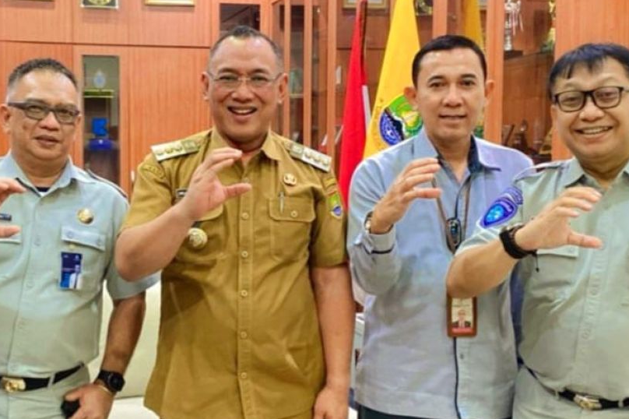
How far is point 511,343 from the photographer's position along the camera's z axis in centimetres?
184

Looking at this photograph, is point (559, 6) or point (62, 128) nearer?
point (62, 128)

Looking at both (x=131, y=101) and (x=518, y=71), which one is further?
(x=131, y=101)

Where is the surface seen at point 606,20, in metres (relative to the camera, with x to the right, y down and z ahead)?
(0.99, -0.64, 2.85)

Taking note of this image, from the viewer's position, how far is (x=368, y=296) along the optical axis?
1926 mm

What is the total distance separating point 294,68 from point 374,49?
1532 mm

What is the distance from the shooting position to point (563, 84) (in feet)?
5.42

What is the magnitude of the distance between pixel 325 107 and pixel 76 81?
137 inches

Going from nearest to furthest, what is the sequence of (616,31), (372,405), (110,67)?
(372,405), (616,31), (110,67)

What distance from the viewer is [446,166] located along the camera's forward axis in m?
1.87

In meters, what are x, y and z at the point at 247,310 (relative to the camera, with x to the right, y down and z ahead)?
(-0.14, 0.21, 1.72)

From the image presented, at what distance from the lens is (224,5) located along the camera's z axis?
653 cm

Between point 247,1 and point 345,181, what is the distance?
2.95m

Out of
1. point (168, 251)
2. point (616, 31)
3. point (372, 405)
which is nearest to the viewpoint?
point (168, 251)

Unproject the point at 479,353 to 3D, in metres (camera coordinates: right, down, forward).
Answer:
(0.35, 0.31, 1.79)

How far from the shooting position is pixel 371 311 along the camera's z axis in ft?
6.19

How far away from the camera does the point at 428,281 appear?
1.80m

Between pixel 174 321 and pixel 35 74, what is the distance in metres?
0.62

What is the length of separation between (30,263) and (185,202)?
1.44 ft

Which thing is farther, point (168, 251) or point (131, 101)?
point (131, 101)

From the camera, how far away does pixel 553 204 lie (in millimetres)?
1486

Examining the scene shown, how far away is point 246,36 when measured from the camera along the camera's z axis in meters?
1.70

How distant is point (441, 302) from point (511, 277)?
0.18 m
